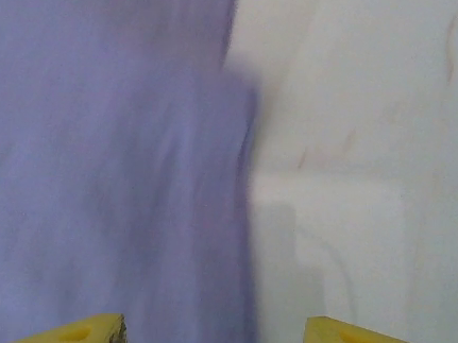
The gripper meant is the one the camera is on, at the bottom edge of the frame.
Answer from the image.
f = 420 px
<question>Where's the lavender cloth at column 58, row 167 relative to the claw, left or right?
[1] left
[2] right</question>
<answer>[1]</answer>
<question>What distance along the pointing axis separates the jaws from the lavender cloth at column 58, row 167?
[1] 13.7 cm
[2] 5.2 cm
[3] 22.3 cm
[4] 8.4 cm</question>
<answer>[4]</answer>
